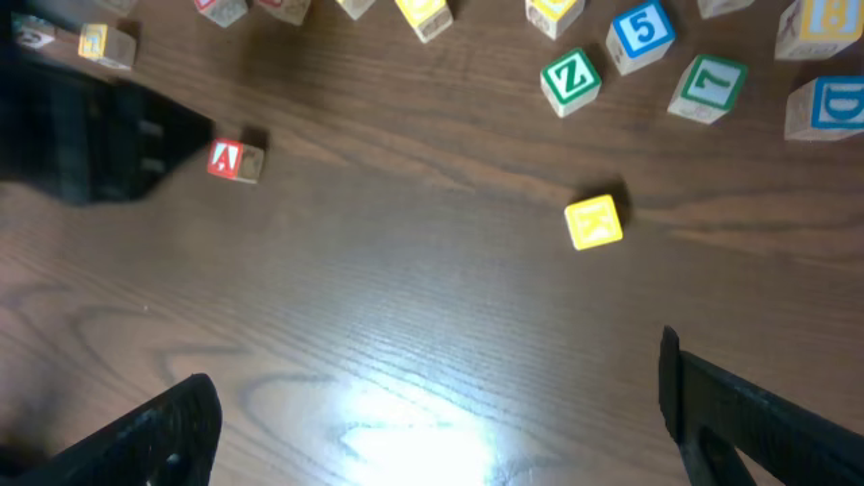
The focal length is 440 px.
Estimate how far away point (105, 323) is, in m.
0.44
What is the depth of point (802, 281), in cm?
28.4
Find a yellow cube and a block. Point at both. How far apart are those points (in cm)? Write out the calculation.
Yellow cube: pixel (591, 215), depth: about 28.8 cm
Block: pixel (712, 80), depth: about 26.9 cm
Difference across the image: about 10.7 cm
Depth difference = 28.8 - 26.9 = 1.9 cm
Straight-line distance = sqrt(difference across the image^2 + depth difference^2) = sqrt(10.7^2 + 1.9^2) = 10.9 cm
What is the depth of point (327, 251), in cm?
37.2
